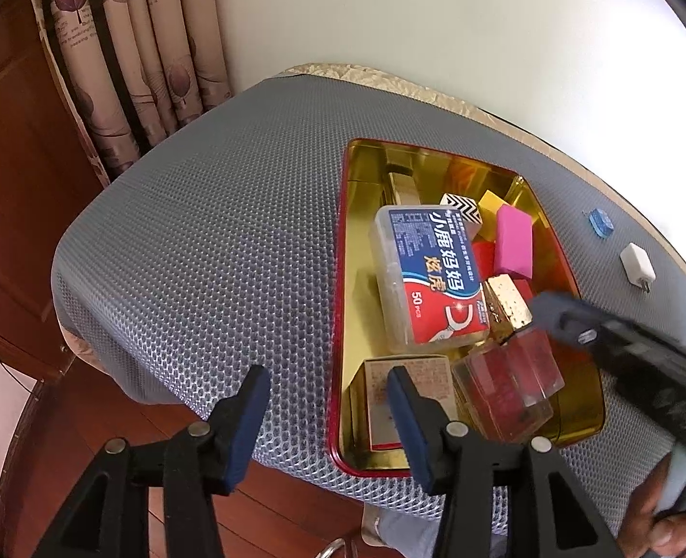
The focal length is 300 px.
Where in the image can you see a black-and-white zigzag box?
[462, 207]

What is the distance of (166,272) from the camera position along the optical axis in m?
0.205

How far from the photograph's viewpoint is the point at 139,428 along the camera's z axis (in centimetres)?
59.5

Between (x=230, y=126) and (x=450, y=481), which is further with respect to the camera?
(x=230, y=126)

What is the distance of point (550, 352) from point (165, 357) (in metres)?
0.249

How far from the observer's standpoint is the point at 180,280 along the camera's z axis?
20.2 centimetres

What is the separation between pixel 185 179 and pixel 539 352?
338mm

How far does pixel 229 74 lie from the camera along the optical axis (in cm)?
61.2

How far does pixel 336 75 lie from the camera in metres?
0.447

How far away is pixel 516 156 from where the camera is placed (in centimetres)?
35.0

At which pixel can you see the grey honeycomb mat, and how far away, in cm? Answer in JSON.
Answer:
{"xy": [198, 231], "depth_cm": 22.8}

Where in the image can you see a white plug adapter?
[636, 261]

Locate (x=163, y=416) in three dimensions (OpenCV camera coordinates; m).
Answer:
(-0.479, 0.368, 0.624)

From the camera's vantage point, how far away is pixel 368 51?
1.498ft

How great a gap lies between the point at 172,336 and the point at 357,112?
360 mm

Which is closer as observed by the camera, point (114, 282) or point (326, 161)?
point (114, 282)

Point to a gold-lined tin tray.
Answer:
(573, 413)

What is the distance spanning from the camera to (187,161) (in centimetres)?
28.4

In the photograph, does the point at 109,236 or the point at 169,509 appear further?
the point at 109,236

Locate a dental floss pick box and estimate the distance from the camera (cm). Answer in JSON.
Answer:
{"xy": [429, 273], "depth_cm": 16.3}

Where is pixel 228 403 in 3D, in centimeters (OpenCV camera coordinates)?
(-3.6, 4.0, 8.3)

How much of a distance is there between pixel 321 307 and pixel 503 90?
1.705ft

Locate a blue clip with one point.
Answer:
(601, 221)
